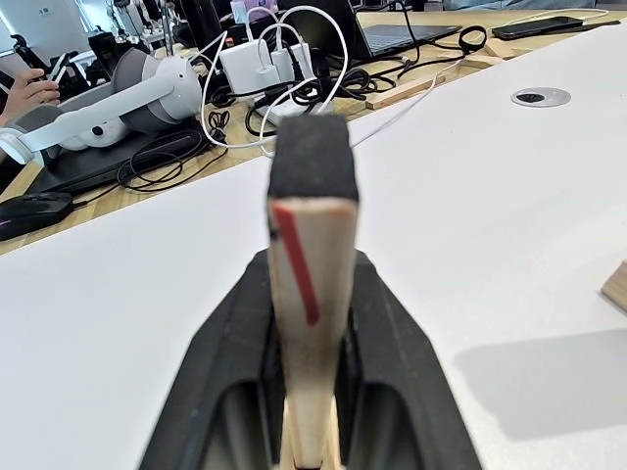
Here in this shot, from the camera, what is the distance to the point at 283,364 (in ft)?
0.216

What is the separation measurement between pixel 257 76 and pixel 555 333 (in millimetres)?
484

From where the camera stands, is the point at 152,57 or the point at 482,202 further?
the point at 152,57

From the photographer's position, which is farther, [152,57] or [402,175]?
[152,57]

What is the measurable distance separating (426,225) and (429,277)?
0.169ft

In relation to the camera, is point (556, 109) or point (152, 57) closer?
point (556, 109)

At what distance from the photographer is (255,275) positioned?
72 millimetres

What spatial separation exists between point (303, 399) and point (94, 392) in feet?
0.591

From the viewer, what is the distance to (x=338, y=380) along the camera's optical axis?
0.216 ft

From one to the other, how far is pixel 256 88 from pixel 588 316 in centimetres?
48.4

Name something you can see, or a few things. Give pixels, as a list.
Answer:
- bar (309,295)

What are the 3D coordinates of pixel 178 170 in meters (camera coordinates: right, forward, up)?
(-0.181, 0.404, 0.098)

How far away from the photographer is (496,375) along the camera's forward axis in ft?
0.480

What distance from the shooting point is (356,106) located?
0.444 m

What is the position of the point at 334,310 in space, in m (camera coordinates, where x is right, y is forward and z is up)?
(0.004, 0.058, -0.013)

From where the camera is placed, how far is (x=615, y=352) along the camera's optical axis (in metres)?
0.142

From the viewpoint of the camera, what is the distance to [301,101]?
42.4 cm

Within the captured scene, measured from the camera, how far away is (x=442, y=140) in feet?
1.034
